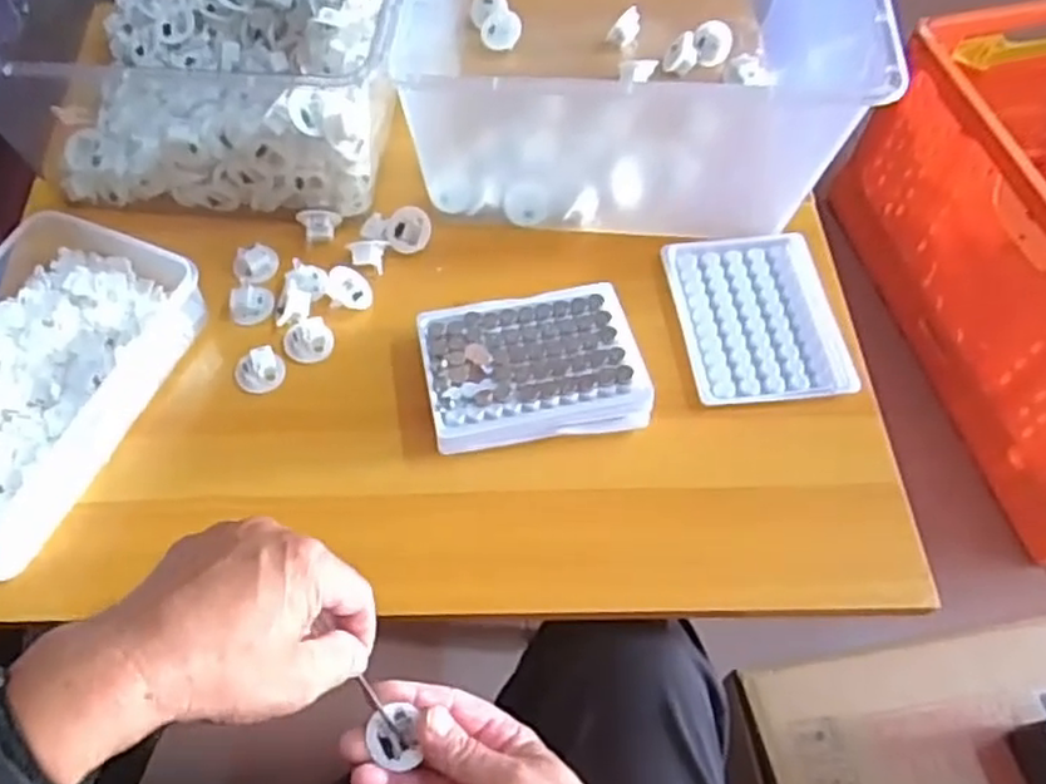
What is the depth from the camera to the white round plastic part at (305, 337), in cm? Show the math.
Edges: (282, 340), (335, 340)
Physical size across the line of sight ≈ 3.6 cm
Size in pixels = 335 - 282 = 53 px
Focal length ≈ 840 px
Depth = focal length × physical size / size in pixels = 840 × 3.6 / 53 = 57.1 cm
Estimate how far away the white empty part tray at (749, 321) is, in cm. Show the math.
Edges: (738, 239), (783, 402)
Physical size across the line of sight ≈ 11.4 cm
Size in pixels = √((783 - 738)² + (402 - 239)²) = 169 px
Depth = focal length × physical size / size in pixels = 840 × 11.4 / 169 = 56.7 cm
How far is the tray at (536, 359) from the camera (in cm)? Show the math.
Edges: (426, 388), (640, 353)
Physical size across the line of sight ≈ 13.8 cm
Size in pixels = √((640 - 426)² + (388 - 353)²) = 217 px
Depth = focal length × physical size / size in pixels = 840 × 13.8 / 217 = 53.4 cm
